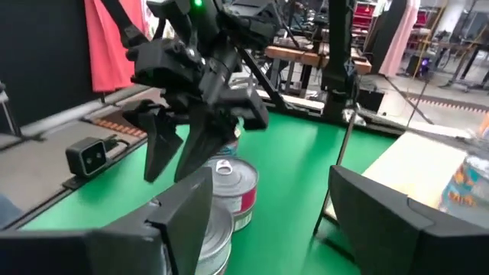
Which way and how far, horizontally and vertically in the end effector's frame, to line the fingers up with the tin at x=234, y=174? Shift 0.022 m left and 0.105 m down.
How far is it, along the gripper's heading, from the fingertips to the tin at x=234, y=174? Looks like 0.191 m.
